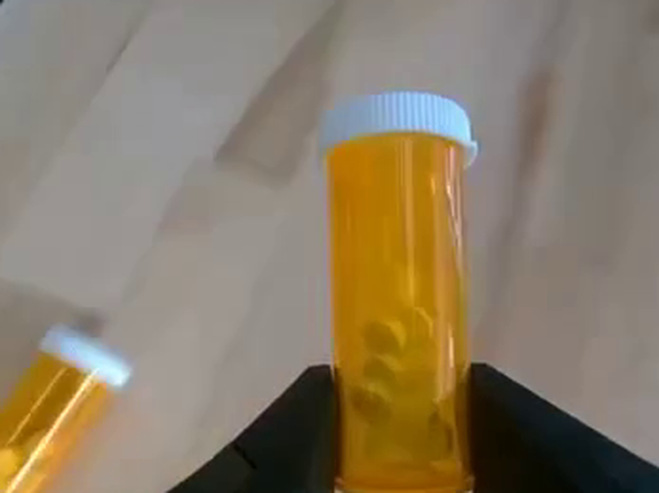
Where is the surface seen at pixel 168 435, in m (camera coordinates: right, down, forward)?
(-0.051, 0.060, 0.193)

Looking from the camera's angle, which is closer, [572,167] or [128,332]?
[128,332]

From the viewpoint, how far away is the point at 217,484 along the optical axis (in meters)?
0.063

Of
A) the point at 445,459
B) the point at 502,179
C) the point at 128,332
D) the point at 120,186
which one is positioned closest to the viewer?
the point at 445,459

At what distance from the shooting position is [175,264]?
21.8 centimetres

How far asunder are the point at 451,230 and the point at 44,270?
0.518 feet

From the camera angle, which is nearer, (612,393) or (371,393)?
(371,393)

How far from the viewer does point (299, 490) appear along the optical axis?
0.063 m

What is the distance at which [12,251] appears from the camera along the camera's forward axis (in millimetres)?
209

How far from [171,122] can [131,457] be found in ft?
0.413

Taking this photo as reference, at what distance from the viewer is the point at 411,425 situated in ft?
0.302

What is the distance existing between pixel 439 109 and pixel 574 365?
16.2cm

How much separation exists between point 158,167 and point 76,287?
2.13 inches

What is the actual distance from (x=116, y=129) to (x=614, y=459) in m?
0.214

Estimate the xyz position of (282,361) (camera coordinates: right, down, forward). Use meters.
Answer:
(-0.016, 0.040, 0.210)

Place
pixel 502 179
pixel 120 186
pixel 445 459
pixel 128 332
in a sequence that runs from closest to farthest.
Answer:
pixel 445 459, pixel 128 332, pixel 120 186, pixel 502 179

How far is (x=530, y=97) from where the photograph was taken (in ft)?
0.929

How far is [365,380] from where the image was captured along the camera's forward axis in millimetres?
95

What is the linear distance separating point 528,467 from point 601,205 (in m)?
0.219

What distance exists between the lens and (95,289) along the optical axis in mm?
209

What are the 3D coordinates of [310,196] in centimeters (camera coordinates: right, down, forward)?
(-0.7, -1.9, 24.0)

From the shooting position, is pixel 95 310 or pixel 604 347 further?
pixel 604 347

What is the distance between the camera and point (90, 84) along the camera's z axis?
24.3cm
